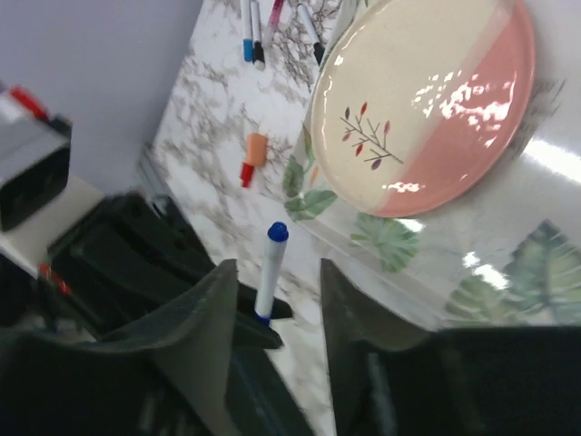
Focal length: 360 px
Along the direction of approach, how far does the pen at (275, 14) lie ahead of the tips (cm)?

43.2

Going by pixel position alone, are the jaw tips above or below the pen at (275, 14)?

Below.

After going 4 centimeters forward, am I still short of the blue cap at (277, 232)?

No.

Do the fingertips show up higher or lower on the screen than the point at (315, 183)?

Lower.

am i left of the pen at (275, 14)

No.

